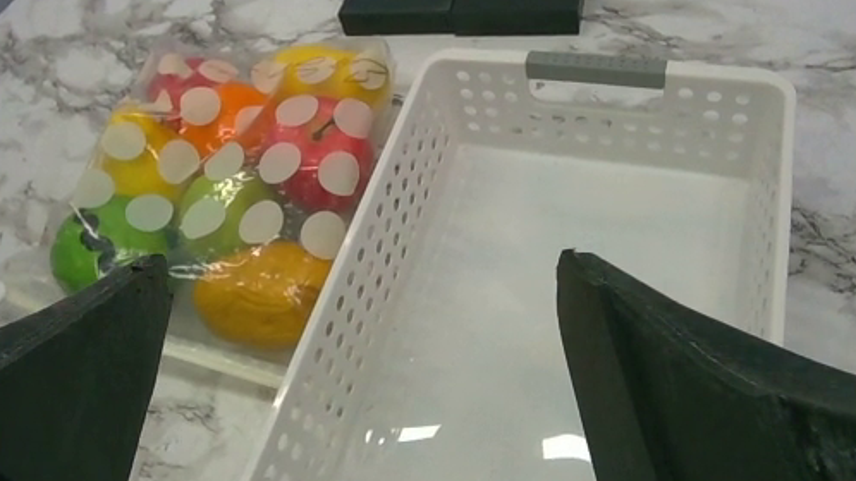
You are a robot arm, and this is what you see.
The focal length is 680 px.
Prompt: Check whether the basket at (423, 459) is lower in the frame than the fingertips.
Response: Yes.

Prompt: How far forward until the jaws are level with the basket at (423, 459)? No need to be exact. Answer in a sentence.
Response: Looking down the gripper's axis, the fingertips are behind the basket at (423, 459) by 39 millimeters.

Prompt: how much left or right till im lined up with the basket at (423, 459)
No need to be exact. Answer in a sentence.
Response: Taken left-right from the claw, the basket at (423, 459) is located 23 millimeters to the right.

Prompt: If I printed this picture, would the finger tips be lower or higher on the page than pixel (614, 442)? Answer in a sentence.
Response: In the picture, the finger tips appear higher than pixel (614, 442).

